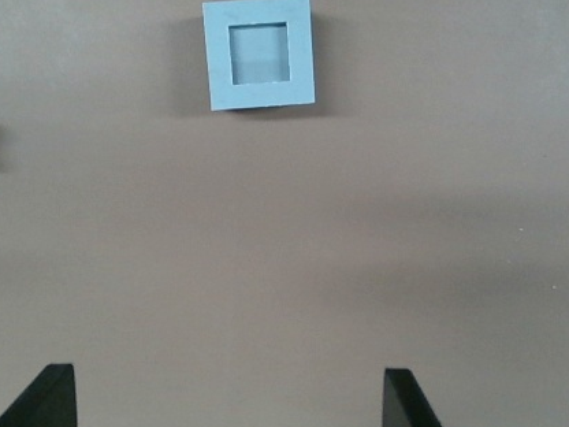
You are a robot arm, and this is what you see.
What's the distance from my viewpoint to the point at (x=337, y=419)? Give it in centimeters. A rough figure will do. It's 62cm away.
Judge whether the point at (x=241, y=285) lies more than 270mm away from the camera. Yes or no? yes
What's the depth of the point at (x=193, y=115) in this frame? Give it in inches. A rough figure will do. Looks like 21in.
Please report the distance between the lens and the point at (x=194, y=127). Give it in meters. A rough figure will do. 0.53m or so.
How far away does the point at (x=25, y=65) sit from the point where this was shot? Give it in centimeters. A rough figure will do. Roughly 51cm from the viewpoint.
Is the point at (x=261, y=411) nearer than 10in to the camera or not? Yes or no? no
